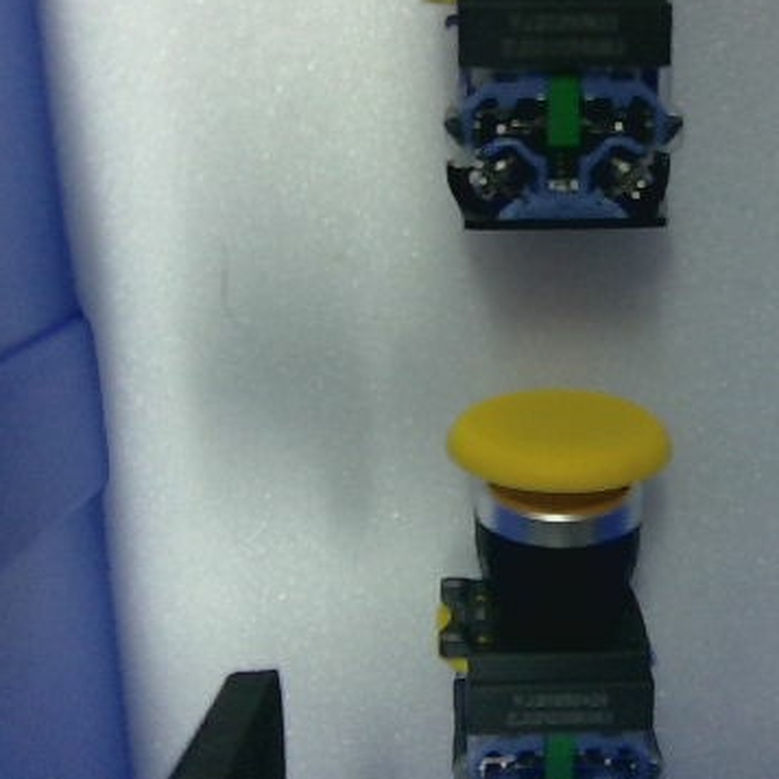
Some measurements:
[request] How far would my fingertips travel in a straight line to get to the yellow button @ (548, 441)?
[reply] 41 millimeters from the fingertips.
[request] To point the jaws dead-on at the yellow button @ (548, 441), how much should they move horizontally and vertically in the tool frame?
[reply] It's 8 millimeters to the left and 36 millimeters up in the gripper's frame.
